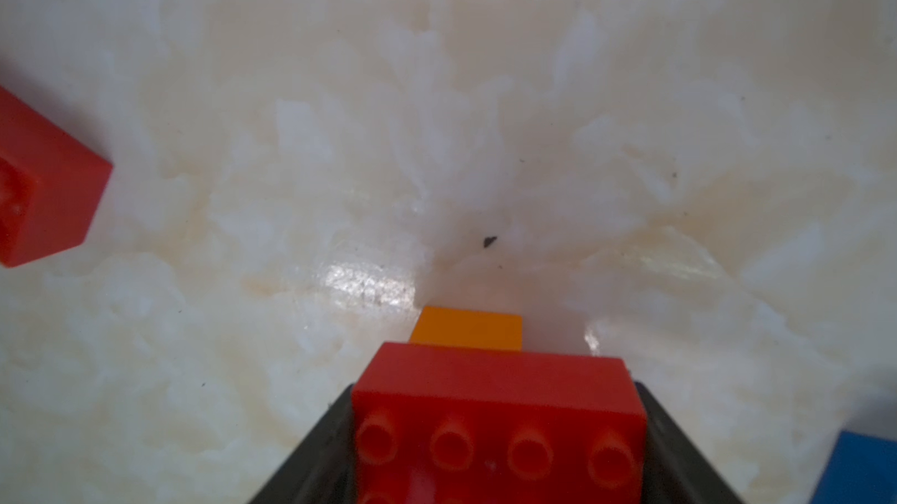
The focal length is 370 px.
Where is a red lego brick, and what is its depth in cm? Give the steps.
Location: (499, 441)
Endpoints: (355, 443), (644, 443)
Size in the image = 644 - 355 = 289 px
Physical size: about 5.8 cm
Distance from the camera = focal length * physical size / size in the image = 370 * 5.8 / 289 = 7.4 cm
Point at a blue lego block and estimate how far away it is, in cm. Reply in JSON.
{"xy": [876, 468], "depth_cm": 10.9}
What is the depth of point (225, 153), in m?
0.113
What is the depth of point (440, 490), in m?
0.075
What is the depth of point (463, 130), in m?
0.107
